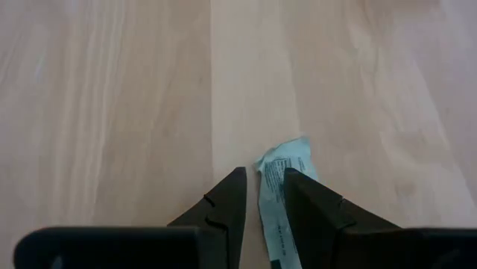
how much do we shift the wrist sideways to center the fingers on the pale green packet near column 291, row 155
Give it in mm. 14mm right.
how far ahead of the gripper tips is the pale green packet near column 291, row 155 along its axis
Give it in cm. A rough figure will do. 1cm.
